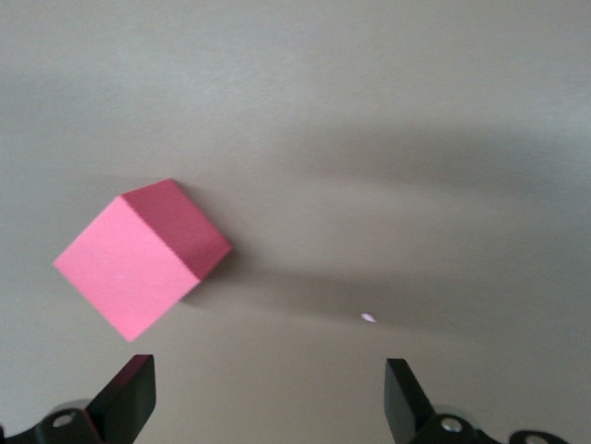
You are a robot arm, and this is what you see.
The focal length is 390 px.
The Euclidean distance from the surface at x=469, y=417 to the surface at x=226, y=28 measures 12 in.
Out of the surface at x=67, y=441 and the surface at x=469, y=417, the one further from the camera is the surface at x=469, y=417.
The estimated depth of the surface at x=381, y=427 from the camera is 11 in.
